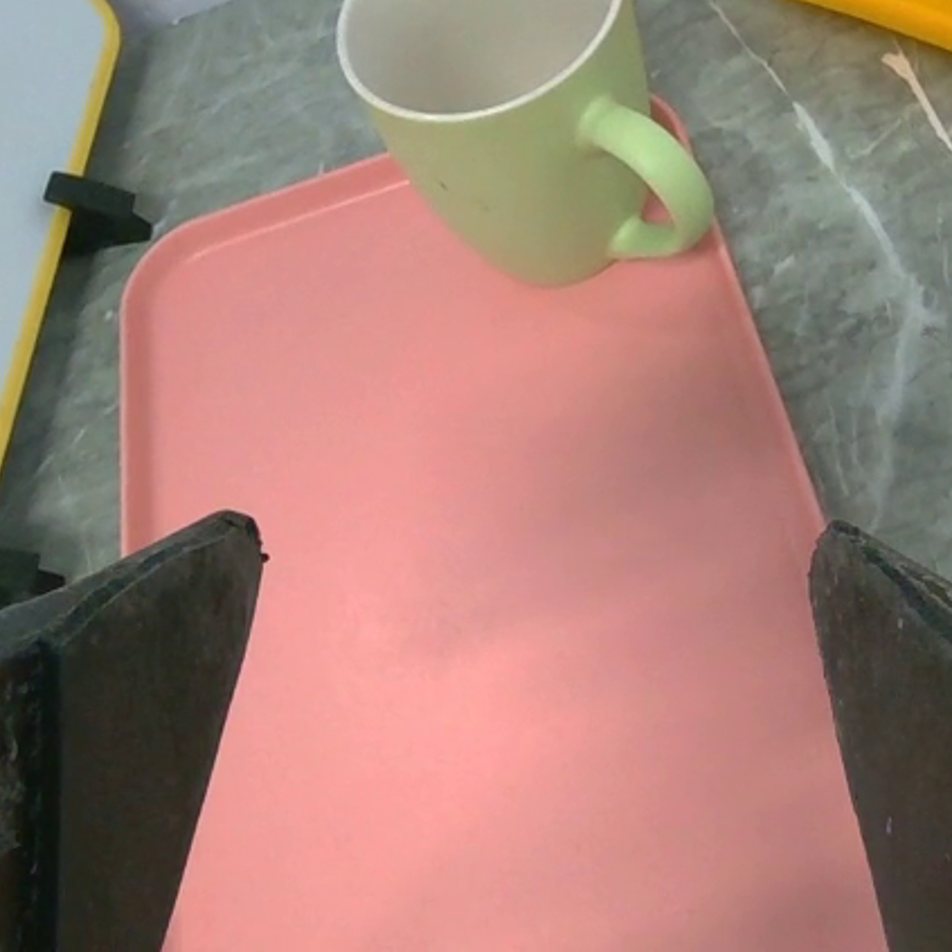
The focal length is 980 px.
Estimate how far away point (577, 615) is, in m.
0.291
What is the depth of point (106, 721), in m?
0.101
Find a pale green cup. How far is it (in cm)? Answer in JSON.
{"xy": [489, 28], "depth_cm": 30.2}
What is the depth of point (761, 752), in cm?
26.4
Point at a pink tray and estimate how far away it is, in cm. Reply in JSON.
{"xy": [527, 770], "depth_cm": 27.7}
